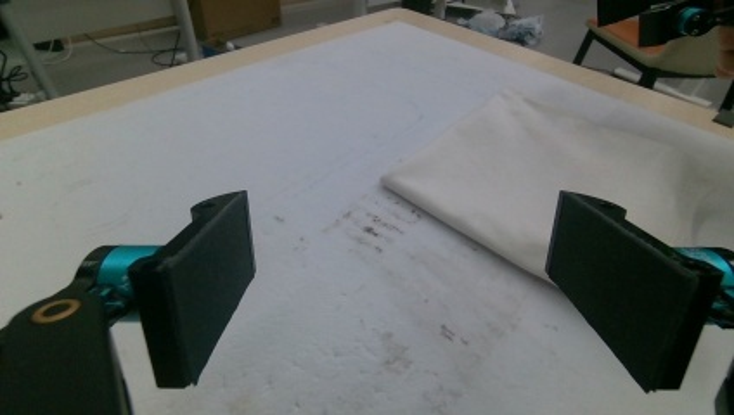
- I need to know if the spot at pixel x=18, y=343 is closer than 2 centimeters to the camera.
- No
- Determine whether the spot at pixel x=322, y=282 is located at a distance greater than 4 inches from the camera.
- Yes
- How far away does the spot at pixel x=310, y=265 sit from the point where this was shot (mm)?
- Approx. 225 millimeters
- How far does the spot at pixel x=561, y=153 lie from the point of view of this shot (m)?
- Approx. 0.334 meters
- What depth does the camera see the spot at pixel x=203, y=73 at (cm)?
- Approx. 43.0 centimeters
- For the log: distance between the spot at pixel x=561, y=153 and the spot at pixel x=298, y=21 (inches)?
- Approx. 99.0 inches
